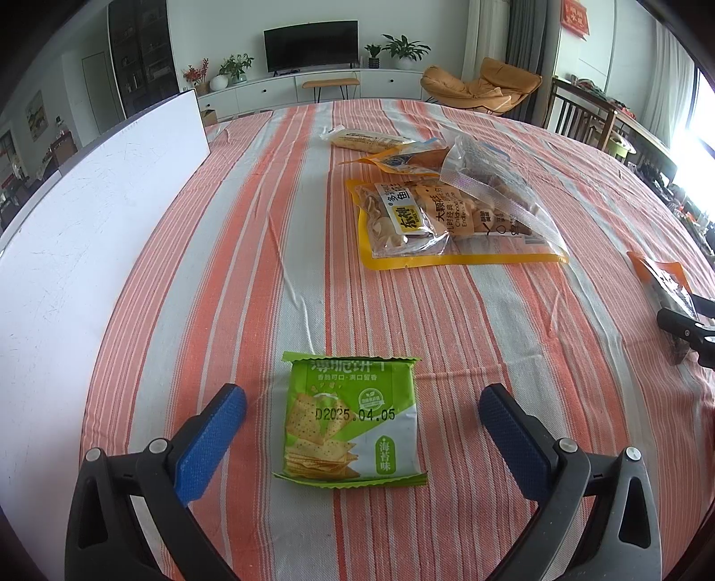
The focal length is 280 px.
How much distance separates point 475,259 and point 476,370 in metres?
0.08

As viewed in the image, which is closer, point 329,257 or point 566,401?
point 566,401

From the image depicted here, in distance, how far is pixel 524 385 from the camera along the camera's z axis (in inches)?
4.48

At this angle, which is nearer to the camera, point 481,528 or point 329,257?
point 481,528

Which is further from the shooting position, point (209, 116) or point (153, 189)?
point (209, 116)

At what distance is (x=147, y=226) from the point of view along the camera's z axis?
18.3cm

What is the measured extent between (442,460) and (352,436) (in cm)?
3.9

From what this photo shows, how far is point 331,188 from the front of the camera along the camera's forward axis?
0.21 meters

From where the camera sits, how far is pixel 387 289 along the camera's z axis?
0.490ft

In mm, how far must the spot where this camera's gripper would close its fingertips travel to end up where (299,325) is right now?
41

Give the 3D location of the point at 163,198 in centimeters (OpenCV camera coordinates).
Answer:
(-19.3, -10.7, 20.3)

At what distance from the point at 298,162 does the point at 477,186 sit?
0.600 feet

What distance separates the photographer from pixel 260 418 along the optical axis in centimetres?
10.8

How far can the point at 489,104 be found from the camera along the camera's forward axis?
1.25 metres

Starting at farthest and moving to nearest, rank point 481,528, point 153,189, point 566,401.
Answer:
point 153,189 > point 566,401 > point 481,528

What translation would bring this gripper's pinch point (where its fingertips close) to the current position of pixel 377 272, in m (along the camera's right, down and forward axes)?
(0.009, -0.055, 0.027)

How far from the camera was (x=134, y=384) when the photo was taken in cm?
11.3

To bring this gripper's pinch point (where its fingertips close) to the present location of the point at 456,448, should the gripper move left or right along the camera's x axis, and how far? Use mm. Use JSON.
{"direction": "right", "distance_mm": 40}

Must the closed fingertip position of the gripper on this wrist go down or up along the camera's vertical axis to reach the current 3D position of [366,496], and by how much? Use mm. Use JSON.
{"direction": "down", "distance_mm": 38}

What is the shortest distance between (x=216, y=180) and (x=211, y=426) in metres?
0.25

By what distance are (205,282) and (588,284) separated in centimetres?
26.5

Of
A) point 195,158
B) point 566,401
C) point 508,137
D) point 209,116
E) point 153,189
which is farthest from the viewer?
point 209,116

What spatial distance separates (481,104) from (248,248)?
1832 mm

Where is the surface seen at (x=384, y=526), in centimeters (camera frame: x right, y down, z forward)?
(0.9, 8.3, 8.2)

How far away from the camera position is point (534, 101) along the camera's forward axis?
157.4 centimetres

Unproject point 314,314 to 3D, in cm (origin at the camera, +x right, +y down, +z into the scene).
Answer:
(-2.4, 0.3, 14.0)

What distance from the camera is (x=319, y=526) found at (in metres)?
0.08
